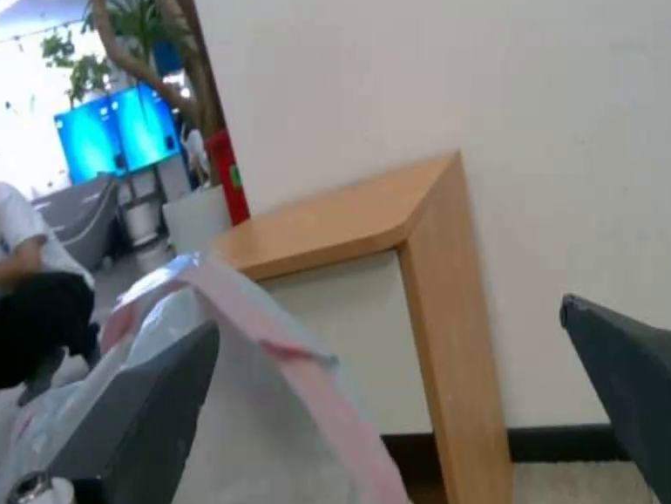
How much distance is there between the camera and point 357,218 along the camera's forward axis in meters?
0.467

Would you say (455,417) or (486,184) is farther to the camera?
(486,184)

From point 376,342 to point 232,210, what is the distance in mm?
724

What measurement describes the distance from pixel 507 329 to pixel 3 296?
1848 mm

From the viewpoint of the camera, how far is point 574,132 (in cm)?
60.3

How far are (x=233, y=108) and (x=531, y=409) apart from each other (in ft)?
2.240

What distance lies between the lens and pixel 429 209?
45.8 centimetres

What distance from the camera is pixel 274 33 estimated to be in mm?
741

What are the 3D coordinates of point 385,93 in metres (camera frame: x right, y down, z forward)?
(0.082, -0.192, 0.694)

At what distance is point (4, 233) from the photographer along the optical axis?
1.723 m

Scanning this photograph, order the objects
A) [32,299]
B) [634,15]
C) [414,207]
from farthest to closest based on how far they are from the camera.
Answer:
[32,299]
[634,15]
[414,207]

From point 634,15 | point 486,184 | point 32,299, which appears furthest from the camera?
point 32,299

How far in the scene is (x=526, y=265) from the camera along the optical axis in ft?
2.211

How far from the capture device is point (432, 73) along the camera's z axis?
658mm

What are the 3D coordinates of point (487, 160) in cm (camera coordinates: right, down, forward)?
(23.9, -10.7, 65.9)

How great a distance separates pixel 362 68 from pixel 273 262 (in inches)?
14.68

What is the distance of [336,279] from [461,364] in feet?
0.642

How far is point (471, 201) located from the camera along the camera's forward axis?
67.9cm

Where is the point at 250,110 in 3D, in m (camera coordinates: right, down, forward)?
(-0.154, -0.194, 0.797)

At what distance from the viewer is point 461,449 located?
465mm

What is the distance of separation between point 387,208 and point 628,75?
39.0 centimetres

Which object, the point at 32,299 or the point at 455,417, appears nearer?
the point at 455,417
